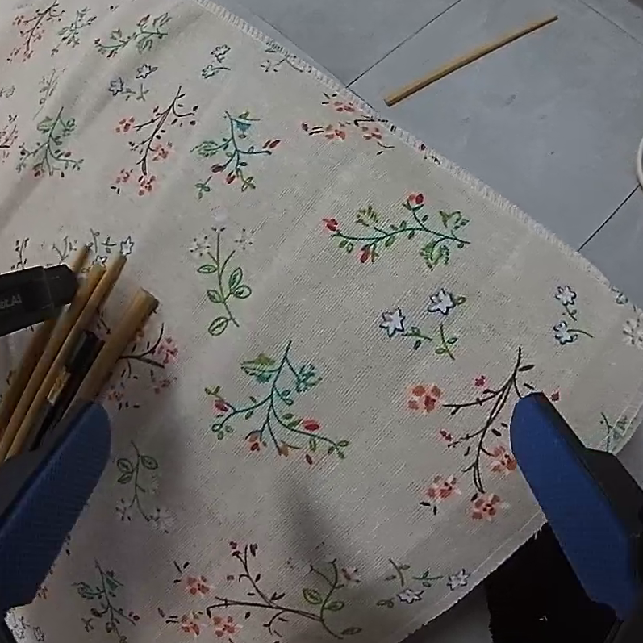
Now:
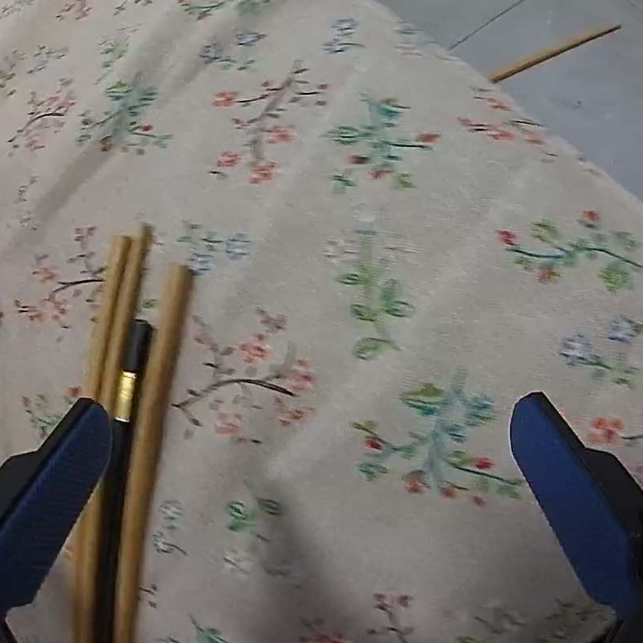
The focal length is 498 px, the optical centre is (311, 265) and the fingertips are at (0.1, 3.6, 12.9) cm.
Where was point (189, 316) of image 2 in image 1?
[90, 307]
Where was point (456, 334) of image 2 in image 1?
[285, 312]
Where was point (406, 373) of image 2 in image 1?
[246, 346]
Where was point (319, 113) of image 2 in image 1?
[190, 131]
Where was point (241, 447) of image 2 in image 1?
[126, 411]
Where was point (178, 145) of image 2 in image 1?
[89, 167]
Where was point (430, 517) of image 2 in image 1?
[269, 473]
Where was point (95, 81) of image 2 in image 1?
[33, 115]
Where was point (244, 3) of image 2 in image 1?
[143, 40]
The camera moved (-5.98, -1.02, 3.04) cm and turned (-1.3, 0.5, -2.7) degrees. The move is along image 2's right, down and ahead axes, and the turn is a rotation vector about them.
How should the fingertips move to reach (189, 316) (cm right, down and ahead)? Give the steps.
In image 1: (90, 307)
Lens distortion: too large to triangulate
Estimated depth ≈ 18.9 cm
Right of the camera = (x - centre x) * depth / focal length = (189 - 311) * 18.9 / 498 = -4.6 cm
Down from the camera = (y - centre y) * depth / focal length = (316 - 265) * 18.9 / 498 = 1.9 cm
Offset = (right, down, depth) - fingertips = (-4.6, 1.9, 18.9) - (0.1, 3.6, 12.9) = (-4.7, -1.7, 6.0) cm
Is that point where the fingertips would close? no
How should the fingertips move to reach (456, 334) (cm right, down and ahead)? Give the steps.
In image 1: (285, 312)
Lens distortion: small
Corrected for the turn = (285, 312) rotated by (1.3, -0.5, 2.7) degrees = (279, 299)
Shift in x = 279 - 456 = -177 px
Pixels from centre = 279 - 311 = -32 px
Depth = (focal length * move right - pixels from centre * move ahead) / shift = (498 * (-5.98) - (-32) * 3.04) / (-177) = (-2978.04 - (-97.28)) / (-177) = -2880.76 / (-177) = 16.3 cm
Right of the camera ≈ 4.9 cm
Down from the camera ≈ 2.3 cm
Offset = (right, down, depth) - fingertips = (4.9, 2.3, 16.3) - (0.1, 3.6, 12.9) = (4.8, -1.3, 3.4) cm
Is that point where the fingertips would close? no
